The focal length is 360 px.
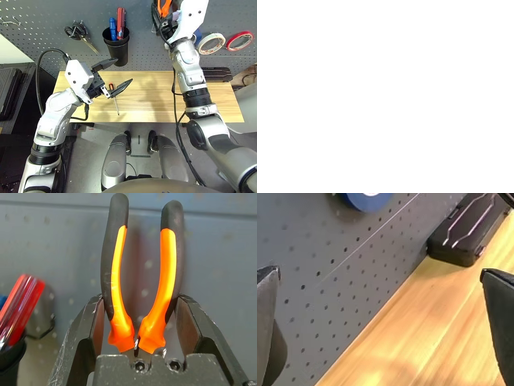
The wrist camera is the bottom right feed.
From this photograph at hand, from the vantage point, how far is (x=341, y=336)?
46.3 centimetres

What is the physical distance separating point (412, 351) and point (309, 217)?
8.63 inches

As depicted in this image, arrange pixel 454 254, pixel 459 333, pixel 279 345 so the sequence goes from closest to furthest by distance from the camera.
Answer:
1. pixel 279 345
2. pixel 459 333
3. pixel 454 254

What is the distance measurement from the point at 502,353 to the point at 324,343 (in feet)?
1.126

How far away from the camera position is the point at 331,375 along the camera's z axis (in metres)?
0.451

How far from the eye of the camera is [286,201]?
0.316 metres

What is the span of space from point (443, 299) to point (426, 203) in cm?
15.1

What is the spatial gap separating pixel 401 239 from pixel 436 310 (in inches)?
4.45

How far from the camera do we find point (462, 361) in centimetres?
45.0

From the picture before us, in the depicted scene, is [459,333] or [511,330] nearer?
[511,330]

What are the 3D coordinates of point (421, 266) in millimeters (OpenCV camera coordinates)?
(57, -40, 599)

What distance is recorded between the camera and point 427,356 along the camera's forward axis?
1.512ft

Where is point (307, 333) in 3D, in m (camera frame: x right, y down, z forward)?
(-0.088, 0.048, 0.399)

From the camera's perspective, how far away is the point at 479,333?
48.1cm

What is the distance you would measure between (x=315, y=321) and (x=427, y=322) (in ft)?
0.544

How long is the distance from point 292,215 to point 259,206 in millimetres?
41

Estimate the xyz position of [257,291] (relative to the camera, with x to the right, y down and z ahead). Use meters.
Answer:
(-0.036, 0.001, 0.100)

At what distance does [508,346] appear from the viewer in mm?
108

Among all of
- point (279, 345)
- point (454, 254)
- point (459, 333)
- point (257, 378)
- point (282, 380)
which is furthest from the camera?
point (454, 254)

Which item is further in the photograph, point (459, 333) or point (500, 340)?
point (459, 333)

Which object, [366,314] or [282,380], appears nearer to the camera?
[282,380]

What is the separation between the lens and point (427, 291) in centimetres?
54.9

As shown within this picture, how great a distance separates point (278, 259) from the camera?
329 millimetres
